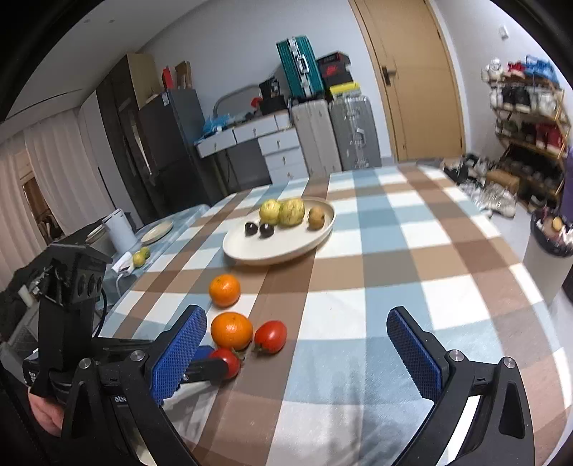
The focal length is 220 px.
- Which of the spot at <400, 408> or the spot at <429, 213> is the shorter distance from the camera? Answer in a sentence.
- Comparing how far the spot at <400, 408> and the spot at <429, 213> are from the camera, the nearer is the spot at <400, 408>.
- Estimate how far from the lens the spot at <191, 214> is. Round it. Answer in a sentence.
- The estimated depth of the spot at <191, 214> from the camera is 111 cm.
- distance from the spot at <141, 245> to the spot at <283, 383>? Round it. Answer in a sentence.
- The estimated distance from the spot at <283, 383> to the spot at <141, 245> is 112 cm.
- What is the depth value of the spot at <189, 108>? Round it. Answer in a sentence.
- Relative to the camera, the spot at <189, 108> sits at a depth of 198 cm.
- Quick check: how far is the spot at <189, 108> from the spot at <225, 238>? Round it. Answer in a sentence.
- The Euclidean distance from the spot at <189, 108> to the spot at <225, 238> measures 253 cm.
- From where this photo was taken, how far away is the spot at <141, 245>? Round it. Tell me briefly.
- The spot at <141, 245> is at a depth of 94 cm.
- From this vantage point, how far off is the spot at <225, 238>? Round it. Answer in a sentence.
- The distance between the lens and the spot at <225, 238> is 39 cm.
- How far off is the spot at <283, 383> from whoever took this picture? Round it. Answer in a sentence.
- The spot at <283, 383> has a depth from the camera of 17 cm.
